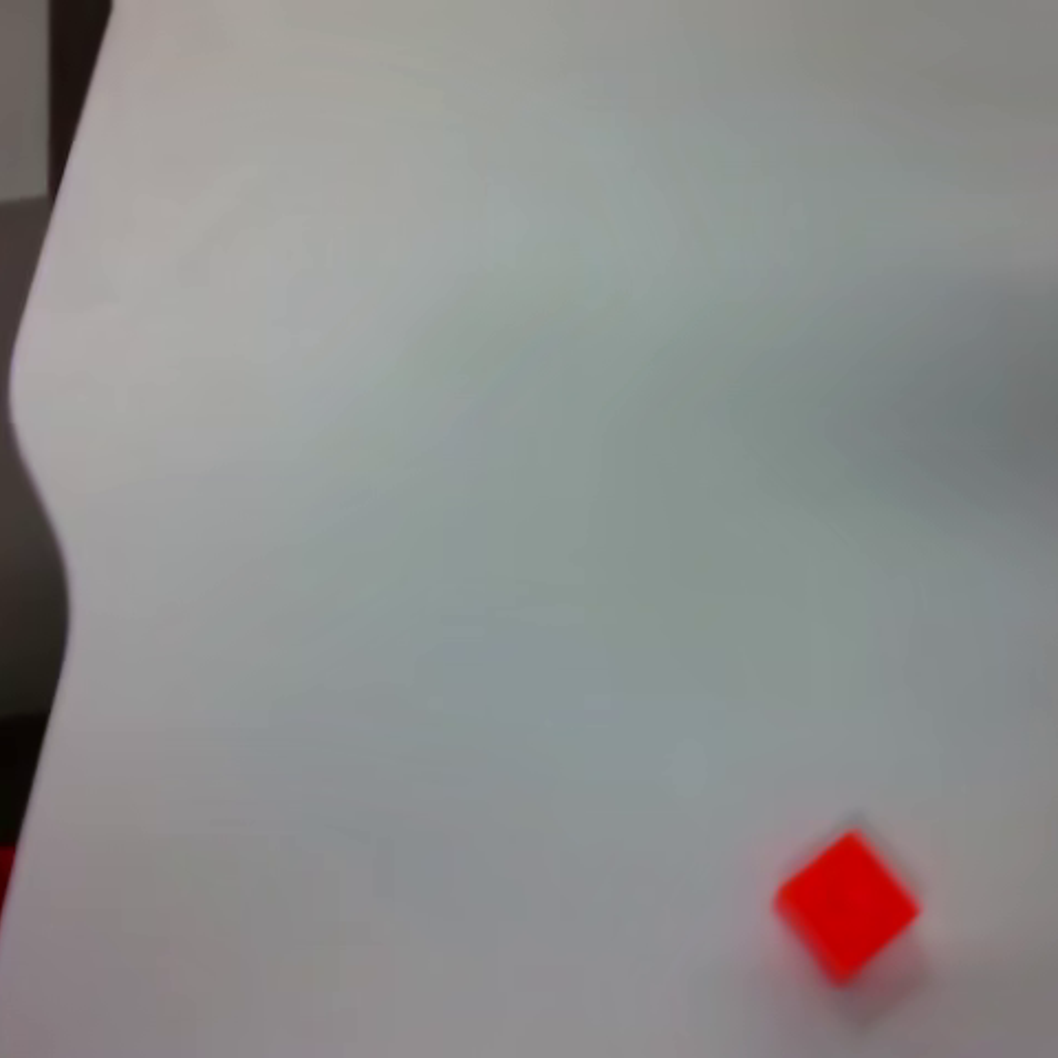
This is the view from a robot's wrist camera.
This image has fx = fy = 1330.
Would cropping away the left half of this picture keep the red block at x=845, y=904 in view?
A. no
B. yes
B. yes

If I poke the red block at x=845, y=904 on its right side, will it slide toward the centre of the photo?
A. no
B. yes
B. yes

